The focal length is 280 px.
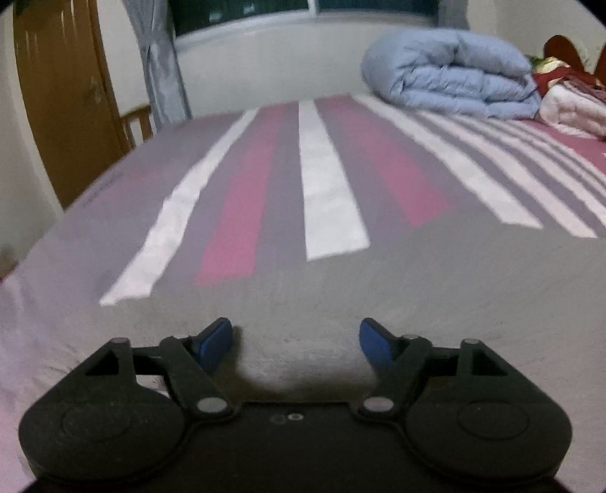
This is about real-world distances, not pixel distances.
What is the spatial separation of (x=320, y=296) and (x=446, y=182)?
0.235 meters

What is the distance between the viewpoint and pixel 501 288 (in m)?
0.160

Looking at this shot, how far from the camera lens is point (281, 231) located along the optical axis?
266 mm

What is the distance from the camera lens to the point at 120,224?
0.345m

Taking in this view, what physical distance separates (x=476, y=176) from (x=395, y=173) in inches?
4.50

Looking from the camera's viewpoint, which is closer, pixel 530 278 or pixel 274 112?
pixel 530 278

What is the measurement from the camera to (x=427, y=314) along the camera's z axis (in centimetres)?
15.7

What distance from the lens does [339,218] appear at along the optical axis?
0.270 meters

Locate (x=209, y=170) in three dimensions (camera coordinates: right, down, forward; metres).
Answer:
(-0.149, -0.146, 0.446)

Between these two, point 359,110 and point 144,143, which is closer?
point 359,110

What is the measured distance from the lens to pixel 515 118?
23.59 inches

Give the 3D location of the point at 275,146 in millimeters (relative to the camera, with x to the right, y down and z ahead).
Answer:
(-42, -203, 492)

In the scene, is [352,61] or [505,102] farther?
[352,61]

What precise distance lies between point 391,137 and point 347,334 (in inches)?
16.58

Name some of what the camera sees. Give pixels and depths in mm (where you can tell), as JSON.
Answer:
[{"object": "dark window", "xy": [242, 11]}, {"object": "grey curtain", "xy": [163, 63], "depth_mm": 1099}, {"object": "rolled pale-blue duvet", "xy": [450, 71], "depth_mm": 578}, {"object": "bed", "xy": [333, 197], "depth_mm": 305}, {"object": "brown wooden door", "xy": [63, 99]}]

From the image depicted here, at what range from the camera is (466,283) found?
16.9 centimetres

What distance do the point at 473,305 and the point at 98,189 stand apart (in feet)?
2.290

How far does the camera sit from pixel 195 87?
129.3 cm
